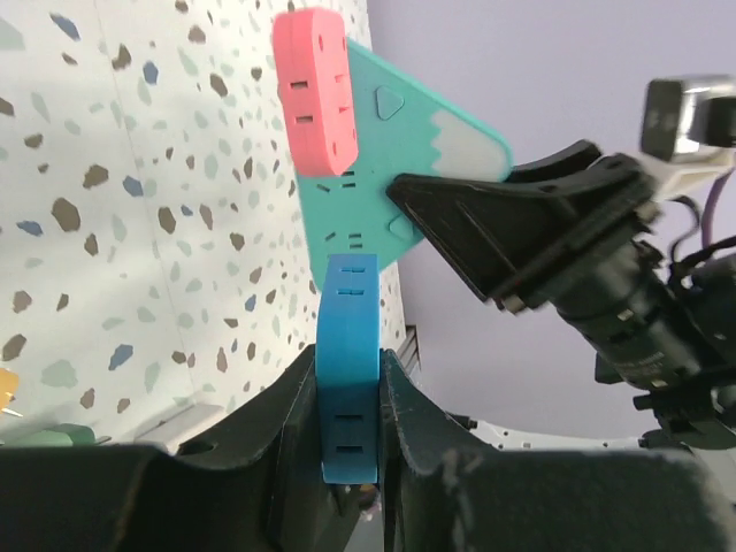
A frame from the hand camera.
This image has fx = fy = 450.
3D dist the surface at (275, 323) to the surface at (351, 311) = 33 centimetres
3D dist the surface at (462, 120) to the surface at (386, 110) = 4 centimetres
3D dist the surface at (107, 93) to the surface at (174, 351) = 17 centimetres
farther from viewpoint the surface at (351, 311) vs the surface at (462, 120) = The surface at (462, 120)
